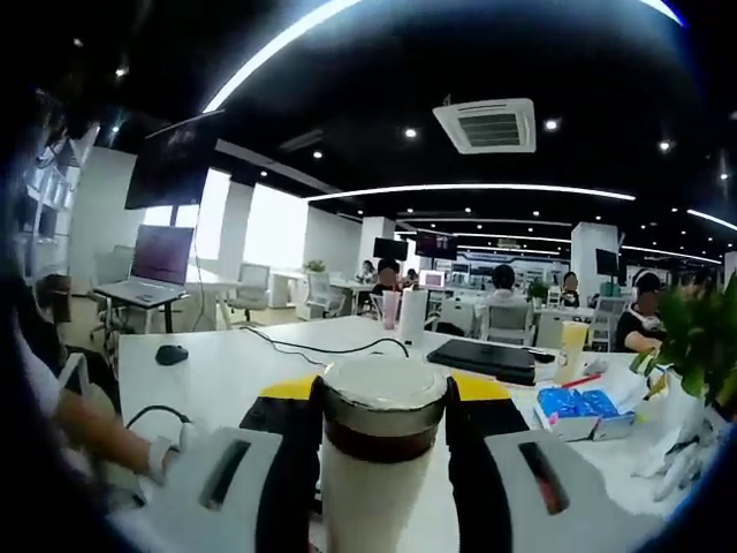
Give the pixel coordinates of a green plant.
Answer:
(692, 334)

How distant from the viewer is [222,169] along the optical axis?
375.2 cm

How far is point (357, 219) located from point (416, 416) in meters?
6.738

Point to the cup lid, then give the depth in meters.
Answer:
(384,386), 0.095 meters

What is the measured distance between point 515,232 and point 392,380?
607.0 cm

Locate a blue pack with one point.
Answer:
(582, 408)

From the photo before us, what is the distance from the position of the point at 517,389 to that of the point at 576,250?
17.343 feet

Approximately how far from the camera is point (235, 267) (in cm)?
417.8

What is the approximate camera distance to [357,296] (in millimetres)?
3863

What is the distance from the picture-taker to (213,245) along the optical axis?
3744 millimetres

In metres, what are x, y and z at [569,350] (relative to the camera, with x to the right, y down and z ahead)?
(0.513, 0.225, 0.488)

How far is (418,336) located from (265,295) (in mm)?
2715

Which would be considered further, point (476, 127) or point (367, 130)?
point (367, 130)

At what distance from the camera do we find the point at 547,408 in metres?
0.331

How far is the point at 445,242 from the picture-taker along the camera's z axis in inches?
124.73

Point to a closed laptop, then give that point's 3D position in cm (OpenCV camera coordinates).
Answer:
(484, 357), at (31.7, 27.5, 66.6)

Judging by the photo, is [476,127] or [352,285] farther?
[352,285]

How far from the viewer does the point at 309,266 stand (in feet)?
13.629

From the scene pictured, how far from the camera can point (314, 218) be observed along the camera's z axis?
5.829 m

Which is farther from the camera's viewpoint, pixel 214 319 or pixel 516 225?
pixel 516 225

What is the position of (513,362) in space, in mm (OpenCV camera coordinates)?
(402, 286, 623)

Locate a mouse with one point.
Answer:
(171,353)
